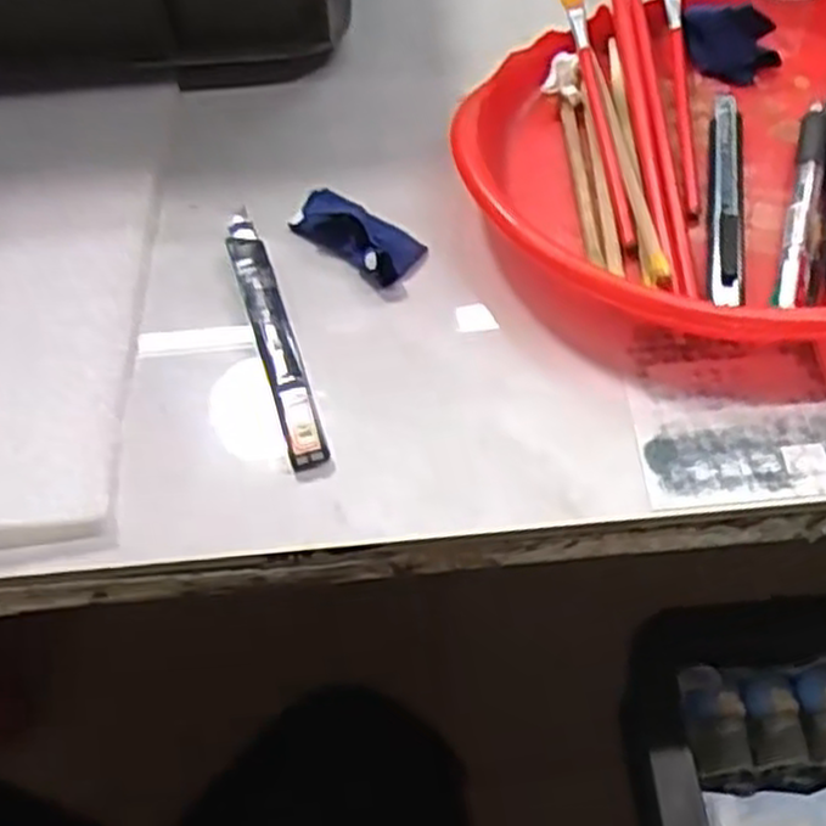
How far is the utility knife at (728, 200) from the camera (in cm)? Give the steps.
Edges: (726, 93), (725, 306)
True size across the line of sight ≈ 9.5 cm
Size in the image = √((726 − 725)² + (306 − 93)²) = 213 px
Focal length ≈ 940 px
Depth = focal length × true size ÷ size in the image = 940 × 9.5 ÷ 213 = 41.9 cm
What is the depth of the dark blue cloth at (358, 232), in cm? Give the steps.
Edges: (305, 201), (412, 272)
True size across the line of sight ≈ 5.6 cm
Size in the image = √((412 − 305)² + (272 − 201)²) = 128 px
Depth = focal length × true size ÷ size in the image = 940 × 5.6 ÷ 128 = 41.1 cm
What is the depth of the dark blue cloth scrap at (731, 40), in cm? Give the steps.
Edges: (686, 51), (778, 52)
True size across the line of sight ≈ 4.6 cm
Size in the image = √((778 − 686)² + (52 − 51)²) = 92 px
Depth = focal length × true size ÷ size in the image = 940 × 4.6 ÷ 92 = 47.0 cm
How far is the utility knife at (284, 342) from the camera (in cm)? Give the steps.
Edges: (237, 213), (313, 468)
True size across the line of sight ≈ 10.9 cm
Size in the image = √((313 − 237)² + (468 − 213)²) = 266 px
Depth = focal length × true size ÷ size in the image = 940 × 10.9 ÷ 266 = 38.5 cm
